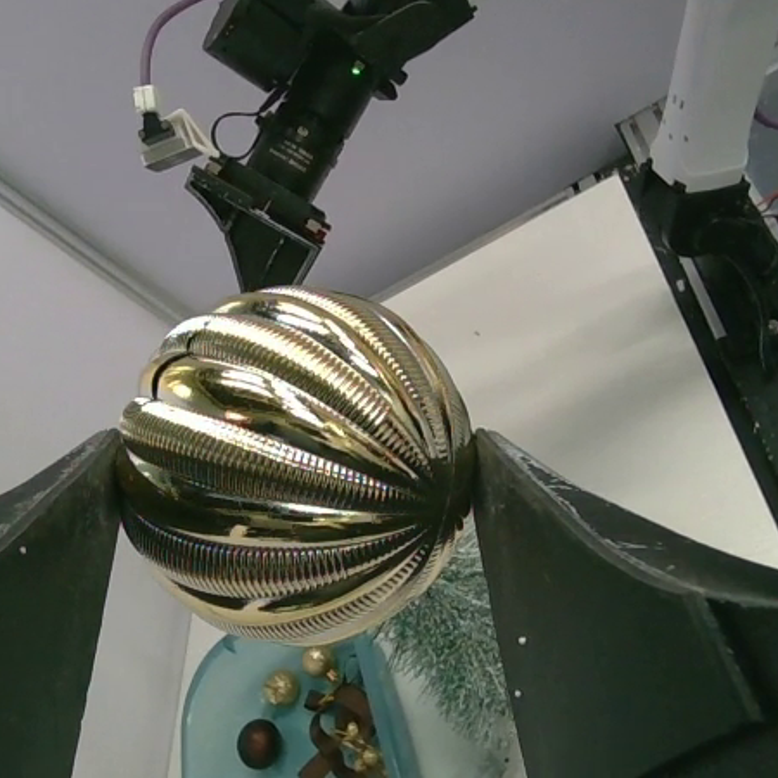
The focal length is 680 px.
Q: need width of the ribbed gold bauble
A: Around 0.070 m across.
